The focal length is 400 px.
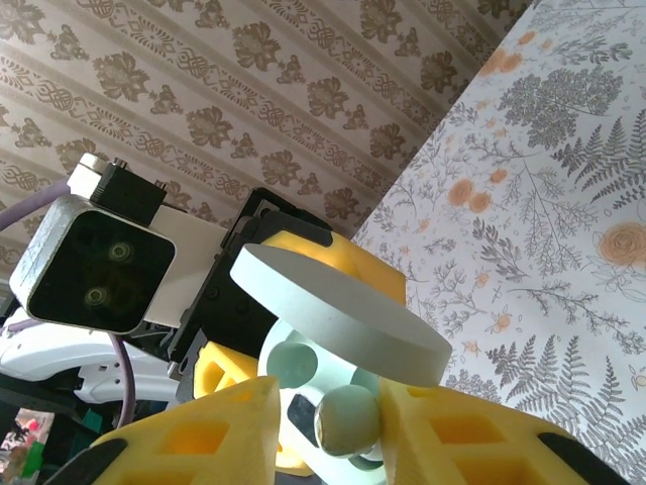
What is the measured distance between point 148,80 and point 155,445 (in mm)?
616

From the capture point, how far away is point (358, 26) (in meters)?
0.601

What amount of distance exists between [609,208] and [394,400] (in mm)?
390

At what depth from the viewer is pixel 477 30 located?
64.8cm

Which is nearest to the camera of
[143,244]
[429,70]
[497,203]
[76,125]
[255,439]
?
[255,439]

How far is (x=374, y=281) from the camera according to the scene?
12.9 cm

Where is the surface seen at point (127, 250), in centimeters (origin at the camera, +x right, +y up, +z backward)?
(-7.2, -0.3, -14.3)

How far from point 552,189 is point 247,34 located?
458mm

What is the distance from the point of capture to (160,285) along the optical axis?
17.3 centimetres

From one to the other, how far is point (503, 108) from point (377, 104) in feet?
0.702

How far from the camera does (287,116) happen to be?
2.114ft

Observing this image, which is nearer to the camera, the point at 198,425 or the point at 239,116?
the point at 198,425

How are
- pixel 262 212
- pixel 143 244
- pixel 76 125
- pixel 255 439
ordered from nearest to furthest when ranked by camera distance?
pixel 255 439
pixel 143 244
pixel 262 212
pixel 76 125

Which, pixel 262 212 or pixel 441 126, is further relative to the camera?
pixel 441 126

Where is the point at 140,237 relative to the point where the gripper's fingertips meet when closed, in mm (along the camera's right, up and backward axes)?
(-69, 37, -51)

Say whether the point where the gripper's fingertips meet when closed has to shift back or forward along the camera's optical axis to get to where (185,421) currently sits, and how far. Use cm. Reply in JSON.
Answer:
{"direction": "back", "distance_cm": 2.3}

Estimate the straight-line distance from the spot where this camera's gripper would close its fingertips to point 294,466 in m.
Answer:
0.036

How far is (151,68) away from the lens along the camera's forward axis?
0.561m

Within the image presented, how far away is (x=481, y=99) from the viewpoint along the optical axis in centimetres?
57.4

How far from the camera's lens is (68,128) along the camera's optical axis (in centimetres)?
57.3

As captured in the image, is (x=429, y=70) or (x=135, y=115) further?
(x=429, y=70)

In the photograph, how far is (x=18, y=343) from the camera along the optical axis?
35.5cm

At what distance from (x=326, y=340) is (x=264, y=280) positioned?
0.019 meters

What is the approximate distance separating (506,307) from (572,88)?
10.59 inches

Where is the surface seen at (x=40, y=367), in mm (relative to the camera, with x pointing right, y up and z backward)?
(-268, -118, -367)

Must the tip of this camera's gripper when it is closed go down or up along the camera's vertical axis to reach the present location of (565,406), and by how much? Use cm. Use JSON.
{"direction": "down", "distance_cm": 10.4}

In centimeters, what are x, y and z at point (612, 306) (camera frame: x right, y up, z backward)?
(24.4, -5.5, -33.3)
